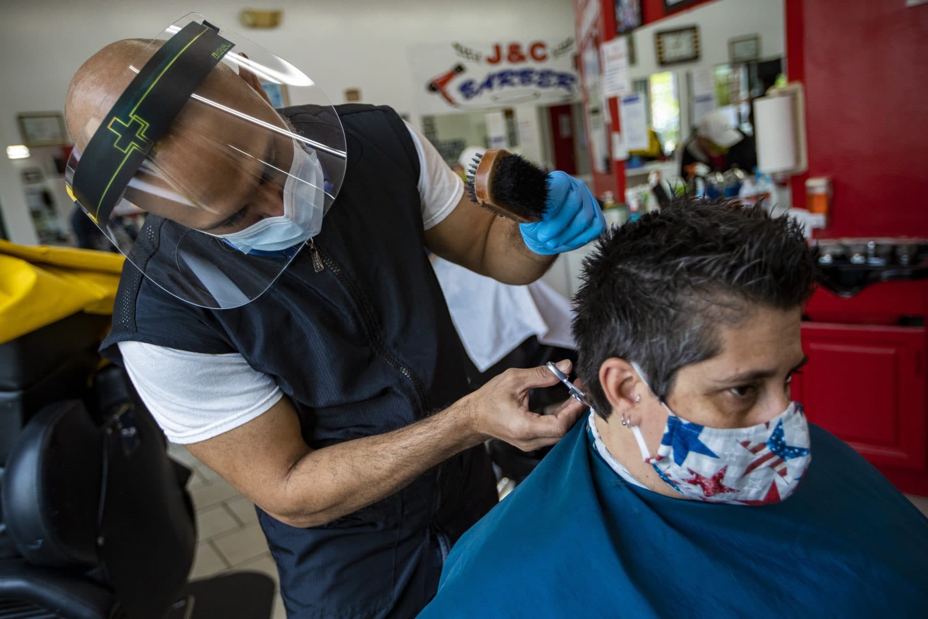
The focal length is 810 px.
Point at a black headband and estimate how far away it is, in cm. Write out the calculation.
Location: (145, 115)
Opposite edges: (81, 204), (211, 24)
Apparent size = sqrt((211 - 81)**2 + (204 - 24)**2) = 222 px
Actual size ~ 18.0 cm
Distance from the camera = focal length * actual size / apparent size = 810 * 18.0 / 222 = 65.7 cm
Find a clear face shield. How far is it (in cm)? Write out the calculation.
Location: (207, 163)
Opposite edges: (176, 22), (238, 305)
Apparent size = sqrt((238 - 176)**2 + (305 - 22)**2) = 290 px
Actual size ~ 25.7 cm
Distance from the camera = focal length * actual size / apparent size = 810 * 25.7 / 290 = 71.8 cm
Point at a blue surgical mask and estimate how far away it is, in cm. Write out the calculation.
Location: (294, 210)
Opposite edges: (247, 252), (321, 164)
Apparent size = sqrt((321 - 247)**2 + (252 - 164)**2) = 115 px
Actual size ~ 10.8 cm
Distance from the camera = focal length * actual size / apparent size = 810 * 10.8 / 115 = 76.1 cm
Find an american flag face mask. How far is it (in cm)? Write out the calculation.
Location: (731, 457)
Opposite edges: (642, 455), (811, 458)
Apparent size = sqrt((811 - 642)**2 + (458 - 455)**2) = 169 px
Actual size ~ 14.3 cm
Distance from the camera = focal length * actual size / apparent size = 810 * 14.3 / 169 = 68.5 cm
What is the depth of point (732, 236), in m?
0.671
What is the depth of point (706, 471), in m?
0.685
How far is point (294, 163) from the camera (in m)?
0.750
